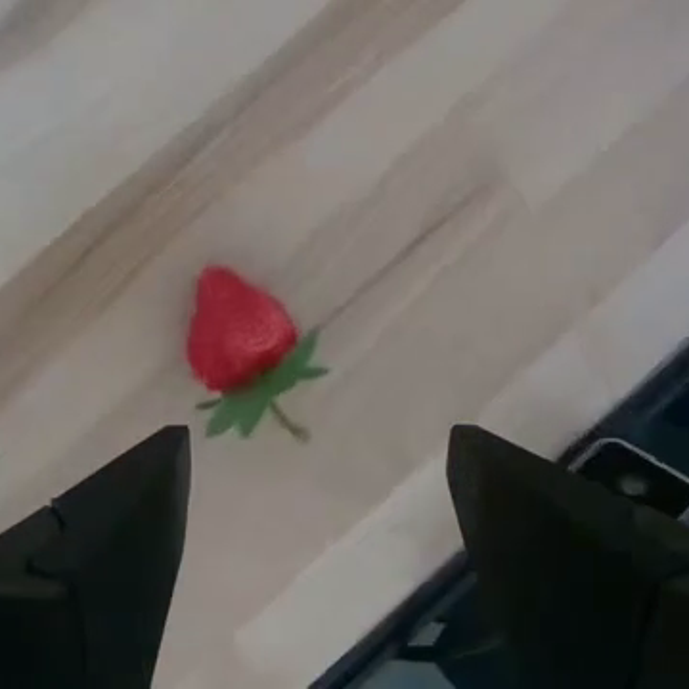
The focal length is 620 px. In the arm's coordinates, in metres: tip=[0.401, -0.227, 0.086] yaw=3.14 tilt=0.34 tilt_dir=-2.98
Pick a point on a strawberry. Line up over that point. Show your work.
Strawberry: at (238, 335)
Where the gripper would land: (234, 361)
Offset right in the picture ≈ 0.002 m
Offset up in the picture ≈ 0.007 m
Picture right, in the arm's axes = (cos(yaw), sin(yaw)) = (cos(3.14), sin(3.14)) = (-1.000, 0.002)
Picture up, in the arm's axes = (-sin(yaw), cos(yaw)) = (-0.002, -1.000)
Move = offset right × picture right + offset up × picture up = 0.002 × (-1.000, 0.002) + 0.007 × (-0.002, -1.000) = (-0.002, -0.007) m
Target = tip + move = (0.401, -0.227) + (-0.002, -0.007) = (0.399, -0.234) m
Distance to move = √((-0.002)² + (-0.007)²) = 0.007 m
Lined up to begin with (within 0.02 m)? 0.007 < 0.02, so yes
